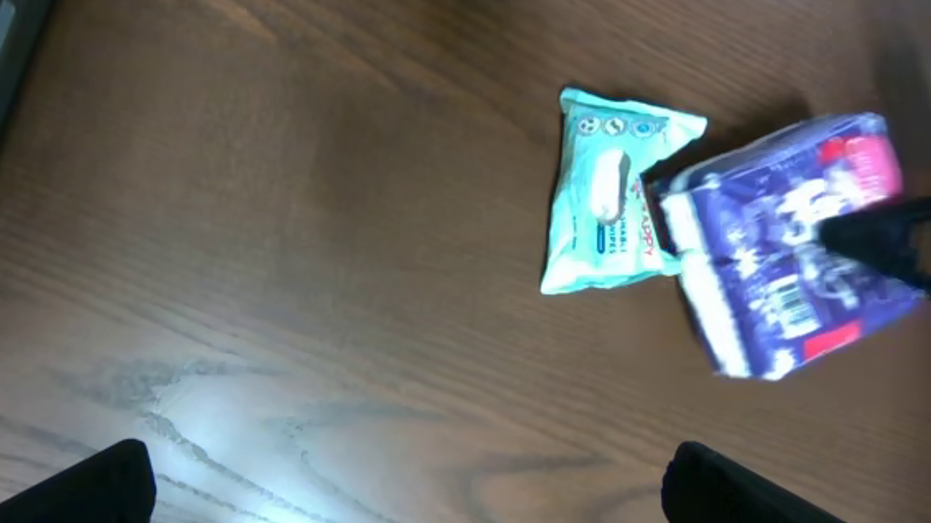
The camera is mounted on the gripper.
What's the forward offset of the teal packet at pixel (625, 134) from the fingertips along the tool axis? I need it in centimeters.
27 centimeters.
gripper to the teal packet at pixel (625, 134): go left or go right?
Right.
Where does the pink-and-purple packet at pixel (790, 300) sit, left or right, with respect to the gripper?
Right.
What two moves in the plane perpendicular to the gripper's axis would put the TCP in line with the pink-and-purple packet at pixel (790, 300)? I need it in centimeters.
Right by 22 centimeters, then down by 7 centimeters.
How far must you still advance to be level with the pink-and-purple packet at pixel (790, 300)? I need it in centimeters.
20 centimeters.
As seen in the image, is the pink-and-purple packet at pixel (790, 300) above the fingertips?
Yes.
